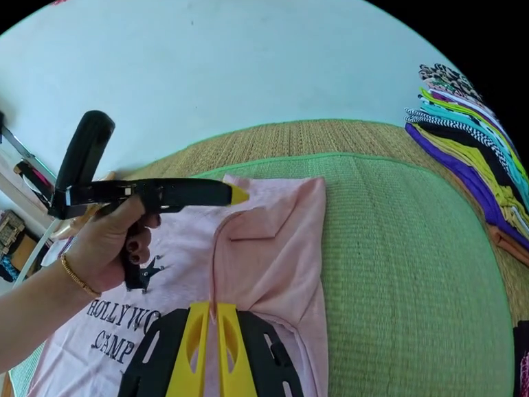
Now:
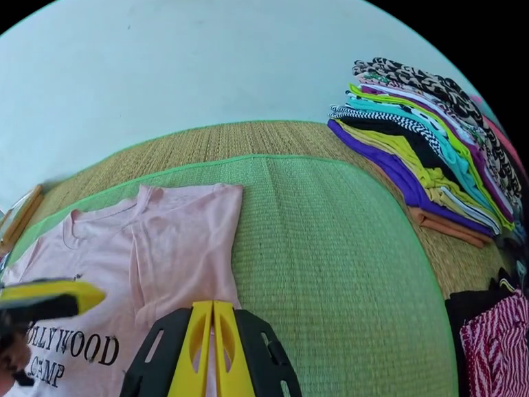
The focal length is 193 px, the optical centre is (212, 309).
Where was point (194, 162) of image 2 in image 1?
[278, 156]
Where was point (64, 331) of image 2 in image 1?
[139, 309]
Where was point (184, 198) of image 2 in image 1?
[272, 190]
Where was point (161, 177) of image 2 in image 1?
[245, 168]
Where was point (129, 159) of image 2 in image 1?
[207, 150]
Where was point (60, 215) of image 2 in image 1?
hidden
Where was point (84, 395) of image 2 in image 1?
hidden
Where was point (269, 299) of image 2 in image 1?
[368, 302]
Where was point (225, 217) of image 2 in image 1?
[320, 212]
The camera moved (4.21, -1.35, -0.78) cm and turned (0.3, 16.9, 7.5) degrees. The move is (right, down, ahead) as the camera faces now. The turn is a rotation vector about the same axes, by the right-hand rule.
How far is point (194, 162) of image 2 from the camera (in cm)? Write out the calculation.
Match in image 1: (278, 156)
Lens distortion: too large to triangulate
Estimated depth ≈ 37.8 cm
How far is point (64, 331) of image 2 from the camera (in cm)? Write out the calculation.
Match in image 1: (139, 309)
Lens distortion: too large to triangulate
Estimated depth ≈ 26.6 cm
